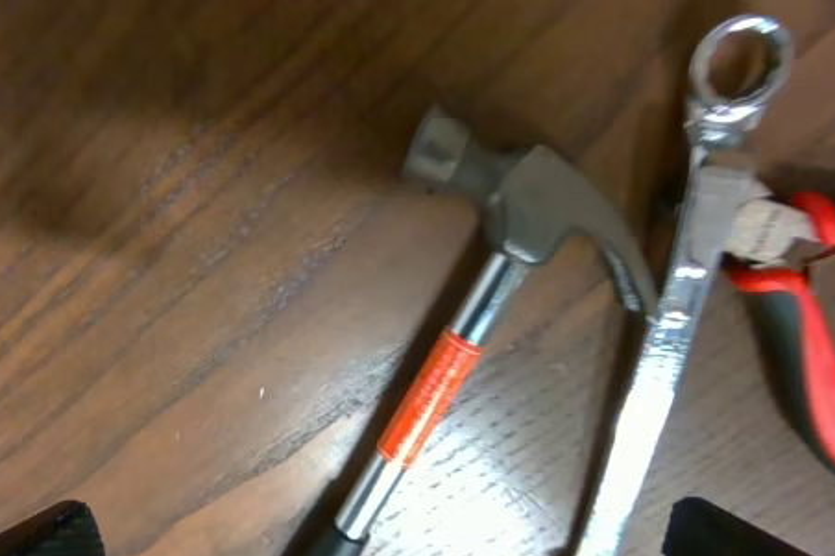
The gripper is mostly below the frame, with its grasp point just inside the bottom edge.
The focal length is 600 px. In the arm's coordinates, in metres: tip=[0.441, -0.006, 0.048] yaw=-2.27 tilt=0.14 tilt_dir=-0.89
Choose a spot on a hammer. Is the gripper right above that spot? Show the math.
Hammer: at (531, 193)
Spot straight below the gripper: (366, 402)
Error right in the image ≈ 0.033 m
Error up in the image ≈ 0.053 m
Image right, in the arm's axes = (cos(yaw), sin(yaw)) = (cos(-2.27), sin(-2.27)) = (-0.644, -0.765)
Image up, in the arm's axes = (-sin(yaw), cos(yaw)) = (0.765, -0.644)
Move = error right × image right + error up × image up = 0.033 × (-0.644, -0.765) + 0.053 × (0.765, -0.644) = (0.019, -0.059) m
New position = tip + move = (0.441, -0.006) + (0.019, -0.059) = (0.460, -0.065) m
Distance to move = √(0.019² + (-0.059)²) = 0.062 m
Lined up (within 0.02 m)? 0.062 ≥ 0.02, so no
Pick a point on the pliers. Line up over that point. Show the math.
Pliers: at (789, 233)
Spot straight below the gripper: (366, 402)
Error right in the image ≈ 0.091 m
Error up in the image ≈ 0.044 m
Image right, in the arm's axes = (cos(yaw), sin(yaw)) = (cos(-2.27), sin(-2.27)) = (-0.644, -0.765)
Image up, in the arm's axes = (-sin(yaw), cos(yaw)) = (0.765, -0.644)
Move = error right × image right + error up × image up = 0.091 × (-0.644, -0.765) + 0.044 × (0.765, -0.644) = (-0.025, -0.098) m
New position = tip + move = (0.441, -0.006) + (-0.025, -0.098) = (0.416, -0.104) m
Distance to move = √((-0.025)² + (-0.098)²) = 0.101 m
Lined up before the move (within 0.02 m)? 0.101 ≥ 0.02, so no
